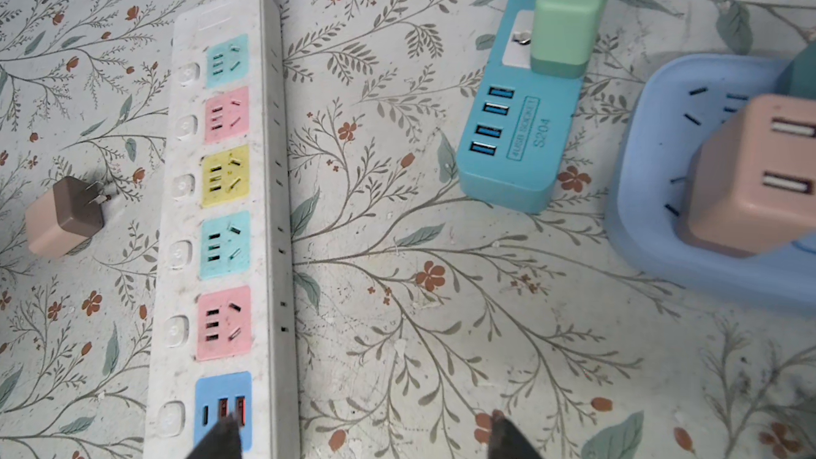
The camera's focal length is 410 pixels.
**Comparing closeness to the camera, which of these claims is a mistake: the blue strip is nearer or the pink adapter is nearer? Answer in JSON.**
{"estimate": "the blue strip is nearer"}

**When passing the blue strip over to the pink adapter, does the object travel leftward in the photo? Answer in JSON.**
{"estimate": "no"}

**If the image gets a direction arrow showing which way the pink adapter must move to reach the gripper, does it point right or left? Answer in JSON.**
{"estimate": "left"}

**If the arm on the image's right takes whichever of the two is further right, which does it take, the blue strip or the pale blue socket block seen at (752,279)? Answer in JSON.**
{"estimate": "the pale blue socket block"}

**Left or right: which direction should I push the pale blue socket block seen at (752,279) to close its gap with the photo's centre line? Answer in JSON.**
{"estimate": "left"}

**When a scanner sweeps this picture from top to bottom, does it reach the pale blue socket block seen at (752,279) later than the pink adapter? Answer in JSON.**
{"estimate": "yes"}

